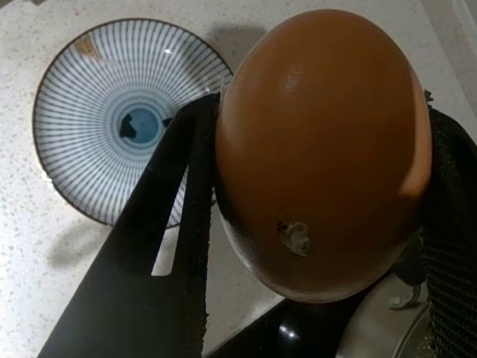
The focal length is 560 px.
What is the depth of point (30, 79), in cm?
43.9
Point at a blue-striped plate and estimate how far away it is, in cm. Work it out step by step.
Position in the image: (138, 66)
Endpoints: (51, 181), (176, 26)
Size in pixels = √((176 - 51)² + (181 - 26)²) = 199 px
True size ≈ 16.1 cm
Distance from the camera = focal length × true size / size in pixels = 560 × 16.1 / 199 = 45.3 cm
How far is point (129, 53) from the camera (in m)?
0.453
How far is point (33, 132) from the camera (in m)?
0.419
